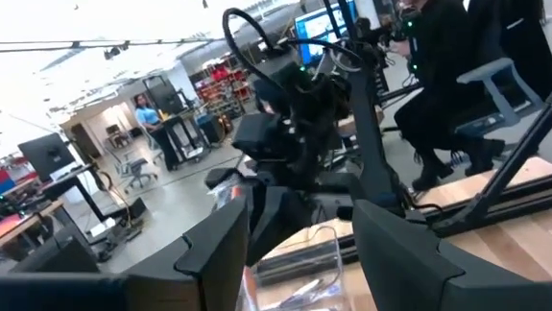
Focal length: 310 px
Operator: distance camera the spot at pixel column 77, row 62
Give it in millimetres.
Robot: 4889 mm
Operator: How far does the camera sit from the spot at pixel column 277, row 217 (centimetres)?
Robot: 29.7 cm
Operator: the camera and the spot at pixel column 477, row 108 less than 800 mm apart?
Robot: no
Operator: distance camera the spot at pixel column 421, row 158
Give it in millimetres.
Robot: 2135 mm
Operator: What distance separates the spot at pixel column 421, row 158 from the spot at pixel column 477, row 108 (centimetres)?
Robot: 50.1 cm
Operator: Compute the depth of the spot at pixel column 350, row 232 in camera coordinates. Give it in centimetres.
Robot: 73.1 cm
